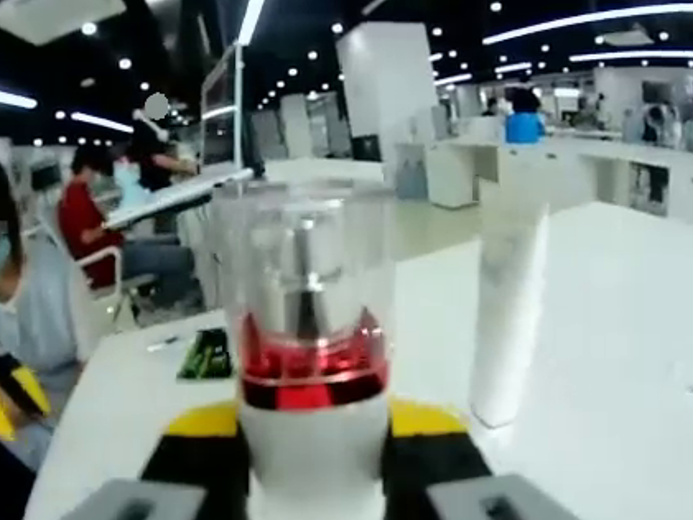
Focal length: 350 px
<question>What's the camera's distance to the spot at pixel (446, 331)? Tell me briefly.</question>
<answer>Roughly 37.9 cm.</answer>
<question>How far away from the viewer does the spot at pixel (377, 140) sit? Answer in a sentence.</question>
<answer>The camera is 451.4 cm from the spot at pixel (377, 140).</answer>
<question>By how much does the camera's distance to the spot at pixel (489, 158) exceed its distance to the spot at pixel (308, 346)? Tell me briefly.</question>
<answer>342.4 cm.</answer>
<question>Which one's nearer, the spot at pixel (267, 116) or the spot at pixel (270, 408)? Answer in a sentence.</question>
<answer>The spot at pixel (270, 408) is the nearer one.</answer>
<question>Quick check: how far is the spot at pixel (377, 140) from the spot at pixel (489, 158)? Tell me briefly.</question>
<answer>About 163.5 cm apart.</answer>
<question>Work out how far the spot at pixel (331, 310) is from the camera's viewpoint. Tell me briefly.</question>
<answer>Close to 6.8 cm.</answer>
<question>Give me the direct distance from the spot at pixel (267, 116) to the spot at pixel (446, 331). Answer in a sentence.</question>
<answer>They're about 532.4 cm apart.</answer>
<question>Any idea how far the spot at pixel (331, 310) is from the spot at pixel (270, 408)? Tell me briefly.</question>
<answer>Straight line: 2.8 cm.</answer>
